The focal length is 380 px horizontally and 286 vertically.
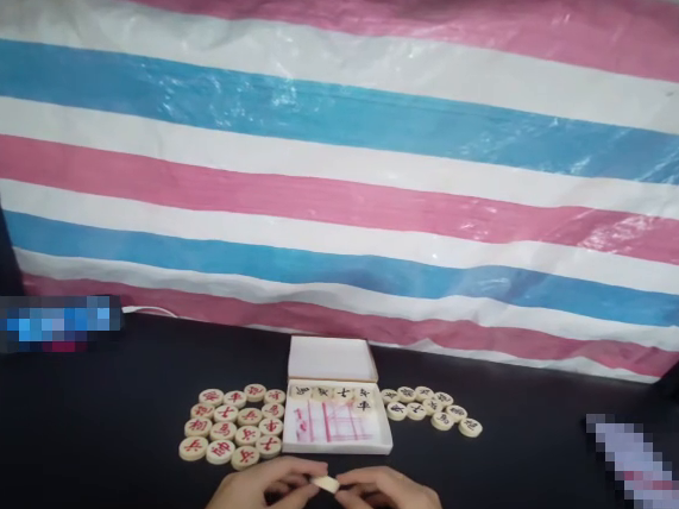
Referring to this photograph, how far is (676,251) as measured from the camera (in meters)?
0.511

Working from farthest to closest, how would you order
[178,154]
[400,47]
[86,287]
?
[86,287], [178,154], [400,47]

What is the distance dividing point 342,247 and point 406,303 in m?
0.156

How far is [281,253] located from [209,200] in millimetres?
134

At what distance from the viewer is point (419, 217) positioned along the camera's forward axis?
19.72 inches

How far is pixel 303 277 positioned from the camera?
0.567 metres

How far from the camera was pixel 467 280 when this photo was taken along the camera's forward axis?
557 mm

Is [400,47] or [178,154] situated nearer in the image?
[400,47]

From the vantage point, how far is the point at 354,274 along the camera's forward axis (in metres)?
0.553

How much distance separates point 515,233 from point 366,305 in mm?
255

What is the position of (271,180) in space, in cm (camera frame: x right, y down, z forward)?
(-8.0, -11.6, 47.0)

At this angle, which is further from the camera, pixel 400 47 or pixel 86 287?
pixel 86 287

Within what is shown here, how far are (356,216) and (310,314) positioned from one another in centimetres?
23.3

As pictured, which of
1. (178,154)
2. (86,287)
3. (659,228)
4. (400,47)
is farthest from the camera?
(86,287)

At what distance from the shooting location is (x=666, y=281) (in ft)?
1.719

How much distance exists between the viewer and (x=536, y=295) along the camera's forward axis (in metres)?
0.550

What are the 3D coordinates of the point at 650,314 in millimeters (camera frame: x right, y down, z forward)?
(476, 121, 560)

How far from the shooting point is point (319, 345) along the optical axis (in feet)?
1.857

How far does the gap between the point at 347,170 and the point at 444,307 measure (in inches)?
12.05

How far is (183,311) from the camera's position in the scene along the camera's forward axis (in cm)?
62.8

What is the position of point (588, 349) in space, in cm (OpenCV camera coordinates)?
(44.1, 22.2, 63.8)

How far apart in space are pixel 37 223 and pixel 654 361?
102.9 centimetres
